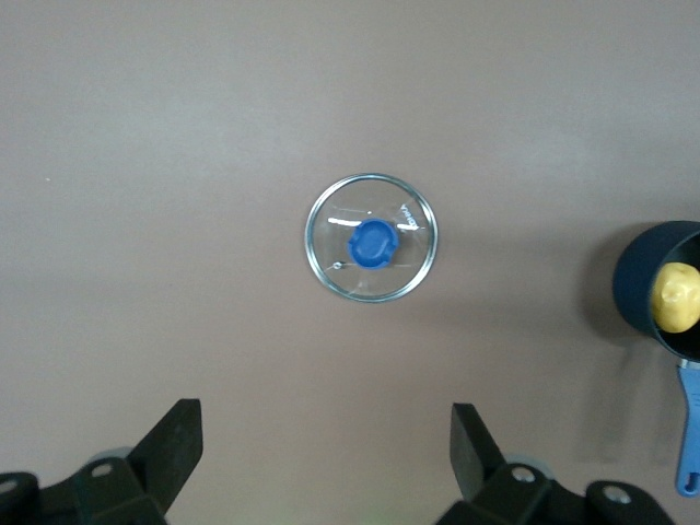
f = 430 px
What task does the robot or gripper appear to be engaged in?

It appears to be handling toy-like or real cookware, possibly to place a lid on a pot.

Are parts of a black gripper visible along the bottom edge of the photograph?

Yes, black gripper parts are visible along the bottom edge.

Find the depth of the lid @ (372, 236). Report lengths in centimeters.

The depth is 50.8 centimeters.

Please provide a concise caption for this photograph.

Gripper above cookware on a plain surface

